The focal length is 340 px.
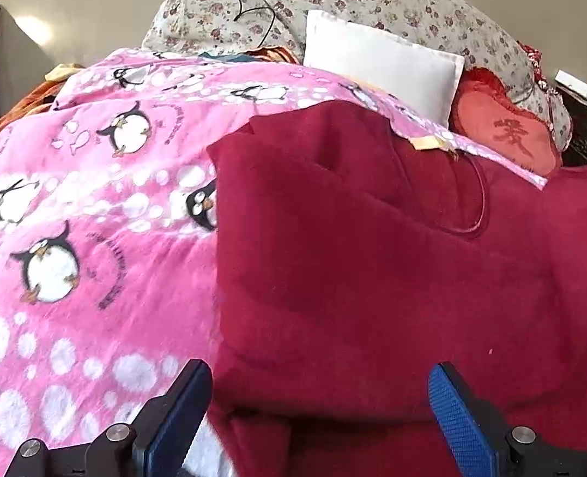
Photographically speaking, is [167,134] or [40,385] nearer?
[40,385]

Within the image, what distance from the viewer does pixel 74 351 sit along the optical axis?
0.119m

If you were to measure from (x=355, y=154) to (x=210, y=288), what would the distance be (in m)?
0.128

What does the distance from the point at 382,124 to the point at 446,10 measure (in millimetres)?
817

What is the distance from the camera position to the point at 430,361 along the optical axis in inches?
5.95

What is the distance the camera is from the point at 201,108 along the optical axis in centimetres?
24.1

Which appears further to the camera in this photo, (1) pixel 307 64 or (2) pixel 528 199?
(1) pixel 307 64

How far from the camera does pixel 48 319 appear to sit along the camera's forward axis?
0.401 feet

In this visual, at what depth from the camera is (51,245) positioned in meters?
0.150

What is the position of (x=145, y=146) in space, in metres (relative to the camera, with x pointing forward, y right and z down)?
(0.221, -0.107, -0.069)

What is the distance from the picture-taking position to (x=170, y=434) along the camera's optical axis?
0.073 m

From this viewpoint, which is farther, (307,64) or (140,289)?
(307,64)

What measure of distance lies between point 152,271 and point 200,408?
89 millimetres

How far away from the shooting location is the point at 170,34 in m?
0.722

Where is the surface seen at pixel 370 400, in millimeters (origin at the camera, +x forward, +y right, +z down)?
(129, 33, 69)

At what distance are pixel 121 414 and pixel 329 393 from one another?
0.291 feet

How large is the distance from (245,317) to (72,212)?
0.452ft

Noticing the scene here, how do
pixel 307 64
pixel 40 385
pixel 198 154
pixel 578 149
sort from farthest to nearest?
pixel 578 149, pixel 307 64, pixel 198 154, pixel 40 385

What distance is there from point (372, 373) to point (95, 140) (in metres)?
0.255

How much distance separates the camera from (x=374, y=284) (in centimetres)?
16.8

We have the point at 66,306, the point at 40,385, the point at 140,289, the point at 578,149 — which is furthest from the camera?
the point at 578,149

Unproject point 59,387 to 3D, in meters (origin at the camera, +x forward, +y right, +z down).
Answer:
(0.107, -0.101, 0.058)

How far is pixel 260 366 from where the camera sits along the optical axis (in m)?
0.126
